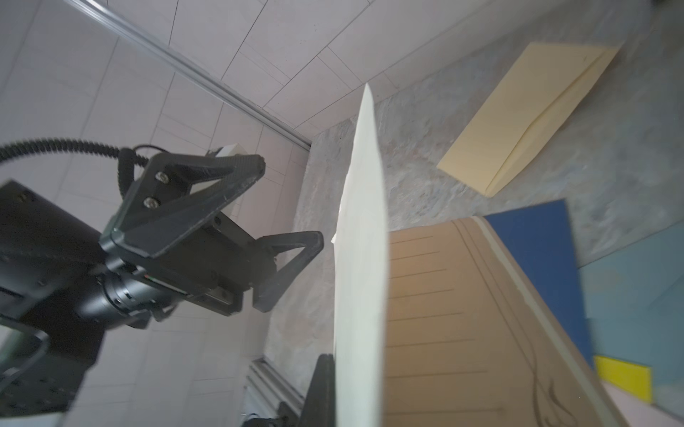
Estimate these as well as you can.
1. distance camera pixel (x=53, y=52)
52.9 cm
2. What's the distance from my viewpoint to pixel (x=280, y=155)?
85.4 cm
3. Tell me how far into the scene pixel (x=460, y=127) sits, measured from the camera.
45.1 cm
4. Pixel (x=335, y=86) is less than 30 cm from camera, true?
no
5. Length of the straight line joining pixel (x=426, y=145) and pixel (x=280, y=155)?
52.7 cm
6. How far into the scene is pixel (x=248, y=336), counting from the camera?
78.3 cm
